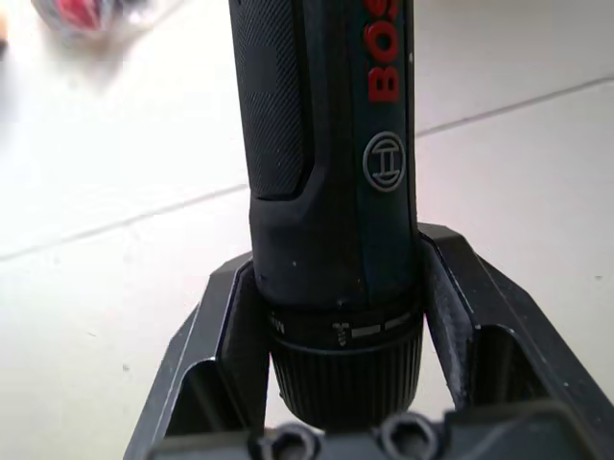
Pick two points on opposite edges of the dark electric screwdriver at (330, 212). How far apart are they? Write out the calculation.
Real size: about 3.3 cm
Edge pixels: (250, 215), (414, 210)
Size in pixels = sqrt((414 - 250)^2 + (215 - 210)^2) = 164 px
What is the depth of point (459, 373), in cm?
6.6
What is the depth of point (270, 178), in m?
0.07
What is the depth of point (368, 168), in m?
0.07
